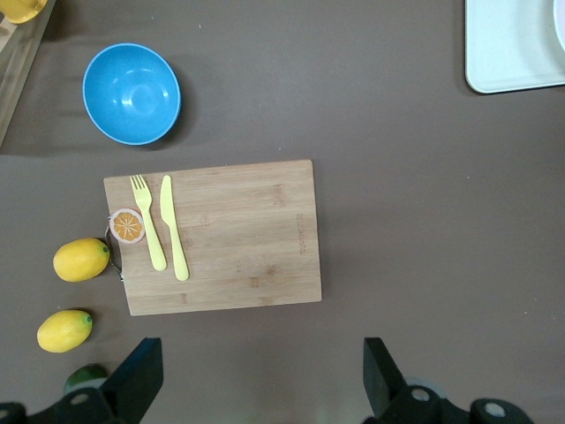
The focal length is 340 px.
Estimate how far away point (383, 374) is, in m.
0.119
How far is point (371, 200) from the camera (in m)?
0.560
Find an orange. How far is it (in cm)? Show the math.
Position in the image: (126, 223)
Edge pixels: (127, 208), (127, 243)
Size in pixels = 243 - 208 = 35 px
Physical size ≈ 5.7 cm
Distance from the camera = focal length · physical size / size in pixels = 340 · 5.7 / 35 = 55.4 cm
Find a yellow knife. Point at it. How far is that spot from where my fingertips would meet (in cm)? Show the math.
Where the fingertips would meet: at (263, 345), depth ≈ 16.4 cm
Yellow knife: at (168, 208), depth ≈ 54.4 cm
Forward = object depth - fingertip depth = 54.4 - 16.4 = 38.0 cm
Right of the fingertips ≈ -17.6 cm
Down from the fingertips ≈ -7.5 cm
Distance = √(forward² + right² + down²) = √(38.0² + (-17.6)² + (-7.5)²) = 42.5 cm
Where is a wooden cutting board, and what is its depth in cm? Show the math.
Position in the image: (245, 216)
Edge pixels: (119, 246), (316, 230)
Size in pixels = √((316 - 119)² + (246 - 230)²) = 198 px
Physical size ≈ 32.4 cm
Distance from the camera = focal length · physical size / size in pixels = 340 · 32.4 / 198 = 55.6 cm
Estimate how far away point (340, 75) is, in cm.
52.0
